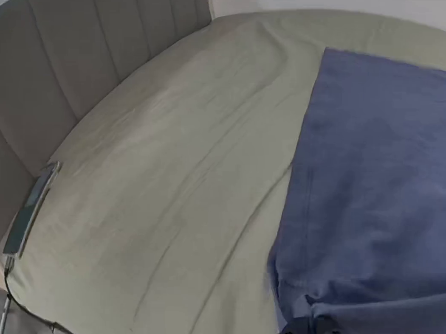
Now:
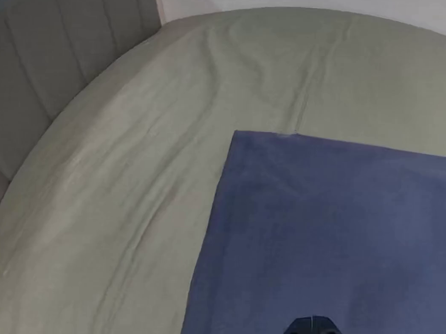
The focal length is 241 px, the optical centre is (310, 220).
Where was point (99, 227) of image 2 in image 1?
[196, 124]
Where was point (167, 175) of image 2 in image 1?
[258, 95]
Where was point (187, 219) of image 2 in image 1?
[280, 115]
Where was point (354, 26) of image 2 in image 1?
[384, 25]
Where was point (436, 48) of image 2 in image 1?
out of view
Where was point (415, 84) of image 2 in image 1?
[436, 63]
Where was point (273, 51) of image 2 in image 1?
[323, 37]
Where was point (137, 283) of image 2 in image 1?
[237, 149]
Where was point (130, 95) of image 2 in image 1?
[206, 58]
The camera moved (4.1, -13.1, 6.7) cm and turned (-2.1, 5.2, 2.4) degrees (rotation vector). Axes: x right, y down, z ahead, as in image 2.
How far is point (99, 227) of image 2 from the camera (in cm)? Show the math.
In image 1: (196, 124)
Lens distortion: too large to triangulate
Depth ≈ 18.3 cm
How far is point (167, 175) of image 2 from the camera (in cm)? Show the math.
In image 1: (258, 95)
Lens distortion: too large to triangulate
Depth ≈ 21.6 cm
